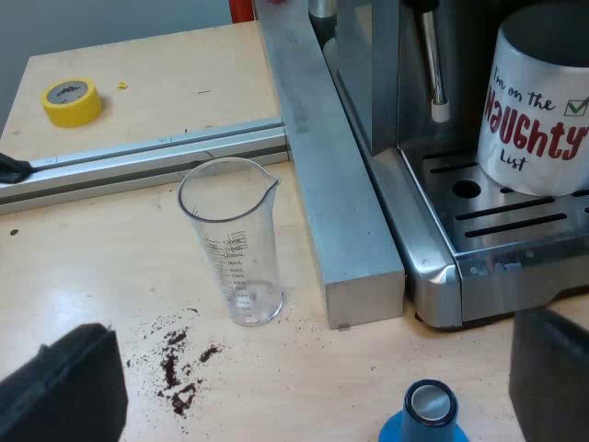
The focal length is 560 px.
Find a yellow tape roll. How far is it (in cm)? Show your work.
Pixel: (72, 103)
Edge pixels: (46, 113), (96, 92)
Size in the image = sqrt((96 - 46)**2 + (113 - 92)**2) = 54 px
Physical size ~ 5.4 cm
Distance = focal length * physical size / size in the image = 560 * 5.4 / 54 = 56.0 cm
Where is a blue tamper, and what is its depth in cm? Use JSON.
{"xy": [426, 419], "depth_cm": 26.2}
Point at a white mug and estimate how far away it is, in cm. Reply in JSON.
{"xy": [535, 128], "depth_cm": 33.2}
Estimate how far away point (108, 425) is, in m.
0.113
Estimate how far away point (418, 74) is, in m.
0.377
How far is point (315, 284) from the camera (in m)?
0.406
